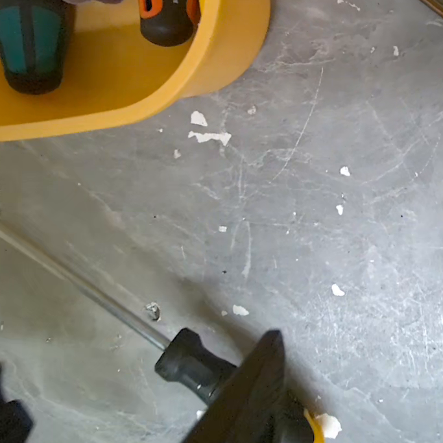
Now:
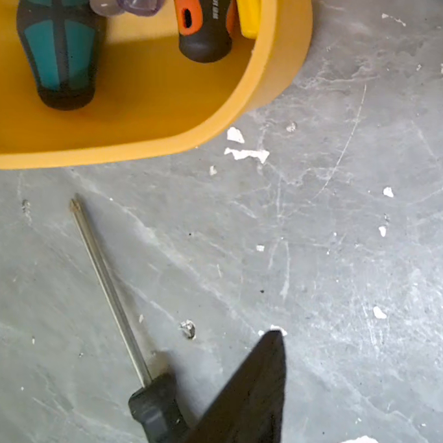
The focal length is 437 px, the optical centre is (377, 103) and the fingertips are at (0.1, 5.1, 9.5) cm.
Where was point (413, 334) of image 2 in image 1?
[370, 310]
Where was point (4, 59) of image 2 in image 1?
out of view
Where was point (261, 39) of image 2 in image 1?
[206, 11]
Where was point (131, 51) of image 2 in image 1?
[97, 39]
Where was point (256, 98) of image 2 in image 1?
[207, 71]
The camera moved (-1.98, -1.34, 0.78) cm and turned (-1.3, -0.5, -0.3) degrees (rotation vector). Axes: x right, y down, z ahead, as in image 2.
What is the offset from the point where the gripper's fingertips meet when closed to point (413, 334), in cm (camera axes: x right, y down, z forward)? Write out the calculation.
In image 1: (370, 310)
Lens distortion: small
With the camera's turn undone = (370, 310) rotated by (1.3, 0.5, 0.3) degrees = (373, 298)
Shift in x = 373 - 413 = -40 px
Pixels from centre = 373 - 377 = -4 px
Depth = (focal length × move right - pixels from centre × move ahead) / shift = (437 × (-1.98) - (-4) × 0.78) / (-40) = (-865.26 - (-3.12)) / (-40) = -862.14 / (-40) = 21.6 cm
Right of the camera ≈ 1.8 cm
Down from the camera ≈ 10.7 cm
From the fingertips = (right, down, depth) - fingertips = (1.8, 10.7, 21.6) - (0.1, 5.1, 9.5) = (1.7, 5.6, 12.1) cm
Would closing now pinch that exact spot? no
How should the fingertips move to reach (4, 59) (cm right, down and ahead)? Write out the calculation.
In image 1: out of view, so can't triangulate
Depth by eye ≈ 21.2 cm
Right of the camera ≈ -18.2 cm
Down from the camera ≈ -2.0 cm
From the fingertips = (right, down, depth) - fingertips = (-18.2, -2.0, 21.2) - (0.1, 5.1, 9.5) = (-18.3, -7.1, 11.7) cm
Would closing now pinch that exact spot? no
